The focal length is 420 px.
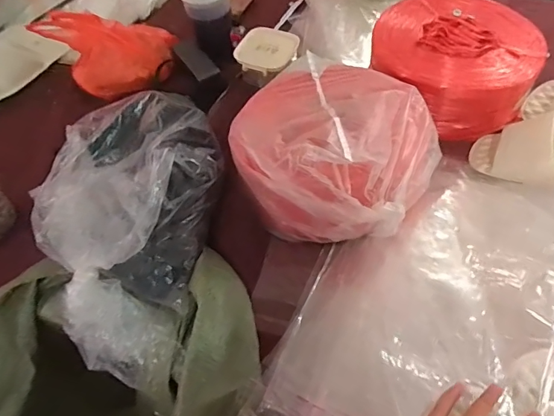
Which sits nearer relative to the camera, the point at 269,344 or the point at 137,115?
the point at 269,344

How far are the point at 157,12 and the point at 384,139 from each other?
0.702 meters

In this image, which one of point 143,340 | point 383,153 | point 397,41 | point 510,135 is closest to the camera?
point 383,153

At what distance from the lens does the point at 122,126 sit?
650 mm

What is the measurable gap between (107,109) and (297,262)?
1.277 ft

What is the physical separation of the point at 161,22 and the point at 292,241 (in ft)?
2.040

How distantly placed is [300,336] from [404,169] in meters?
0.250

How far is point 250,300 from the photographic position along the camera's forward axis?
1.912 ft

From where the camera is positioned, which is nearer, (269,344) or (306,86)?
(269,344)

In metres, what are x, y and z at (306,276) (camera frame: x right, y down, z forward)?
(0.045, 0.100, 0.612)

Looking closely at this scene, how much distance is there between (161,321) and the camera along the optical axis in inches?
23.06

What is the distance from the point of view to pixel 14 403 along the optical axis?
0.623 meters

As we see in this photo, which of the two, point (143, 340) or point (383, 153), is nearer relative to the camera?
point (383, 153)

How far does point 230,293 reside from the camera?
0.566 metres

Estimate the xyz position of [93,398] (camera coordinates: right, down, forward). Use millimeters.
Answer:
(-399, 419, 976)

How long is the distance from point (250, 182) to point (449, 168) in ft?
1.098

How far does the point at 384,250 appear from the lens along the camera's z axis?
0.590 meters

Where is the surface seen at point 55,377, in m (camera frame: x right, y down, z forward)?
(-0.452, 0.347, 0.918)

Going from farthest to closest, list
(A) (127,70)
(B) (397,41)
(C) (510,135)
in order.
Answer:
(A) (127,70) → (B) (397,41) → (C) (510,135)

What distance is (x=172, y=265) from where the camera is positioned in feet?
1.937

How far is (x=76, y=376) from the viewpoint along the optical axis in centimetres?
94.0

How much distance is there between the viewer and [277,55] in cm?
78.1

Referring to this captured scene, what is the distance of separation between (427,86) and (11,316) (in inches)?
28.04
